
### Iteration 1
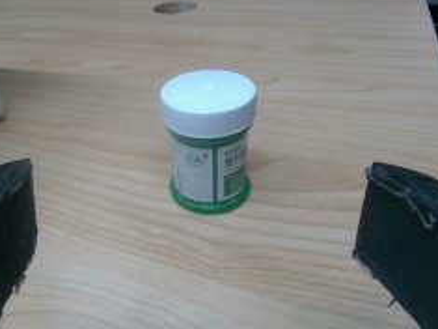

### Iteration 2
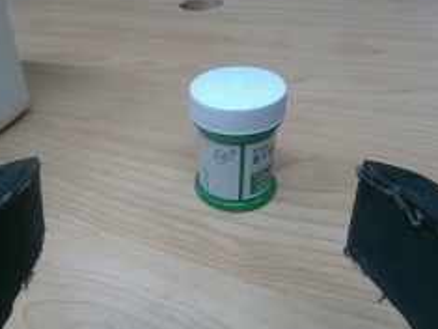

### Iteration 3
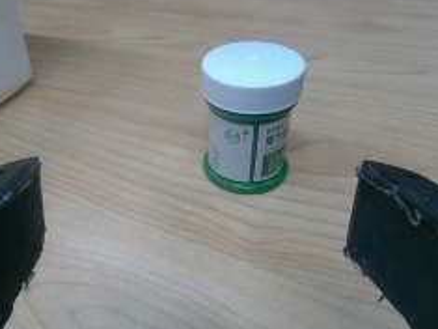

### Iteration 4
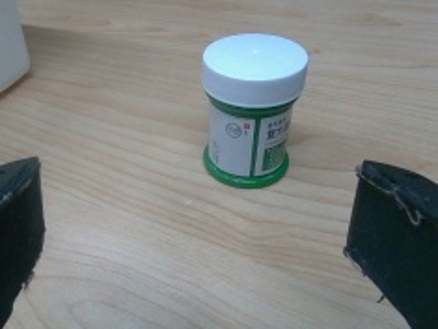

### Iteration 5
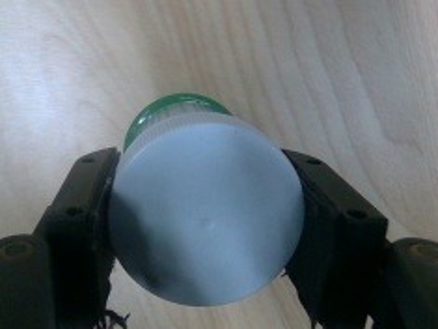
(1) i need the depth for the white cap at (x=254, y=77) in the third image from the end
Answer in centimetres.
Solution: 15.4
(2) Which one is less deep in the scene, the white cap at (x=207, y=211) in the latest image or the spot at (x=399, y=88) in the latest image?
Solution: white cap at (x=207, y=211) in the latest image
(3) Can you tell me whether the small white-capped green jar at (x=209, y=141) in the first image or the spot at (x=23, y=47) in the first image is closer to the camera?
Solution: small white-capped green jar at (x=209, y=141) in the first image
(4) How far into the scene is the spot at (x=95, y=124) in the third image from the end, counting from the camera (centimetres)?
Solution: 22.4
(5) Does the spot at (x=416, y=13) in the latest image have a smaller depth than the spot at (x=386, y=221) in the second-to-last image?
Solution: no
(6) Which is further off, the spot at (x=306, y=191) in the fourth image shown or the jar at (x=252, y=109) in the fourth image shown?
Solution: spot at (x=306, y=191) in the fourth image shown
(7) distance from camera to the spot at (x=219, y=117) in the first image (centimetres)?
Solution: 15.9
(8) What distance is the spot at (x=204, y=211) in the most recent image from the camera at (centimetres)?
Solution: 8.2
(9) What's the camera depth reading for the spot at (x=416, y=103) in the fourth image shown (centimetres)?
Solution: 23.6
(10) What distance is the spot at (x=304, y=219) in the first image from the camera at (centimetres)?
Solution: 18.6
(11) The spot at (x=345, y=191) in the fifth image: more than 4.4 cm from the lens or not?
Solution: yes
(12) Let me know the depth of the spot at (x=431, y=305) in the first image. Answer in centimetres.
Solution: 7.9
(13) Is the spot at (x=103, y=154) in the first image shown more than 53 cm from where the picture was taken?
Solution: no
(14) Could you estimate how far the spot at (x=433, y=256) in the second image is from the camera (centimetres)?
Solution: 7.7
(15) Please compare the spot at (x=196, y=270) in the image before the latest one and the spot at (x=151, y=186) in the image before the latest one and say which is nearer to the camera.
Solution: spot at (x=196, y=270) in the image before the latest one
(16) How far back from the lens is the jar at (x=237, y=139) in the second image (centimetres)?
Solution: 16.6
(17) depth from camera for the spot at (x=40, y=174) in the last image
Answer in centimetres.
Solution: 17.1
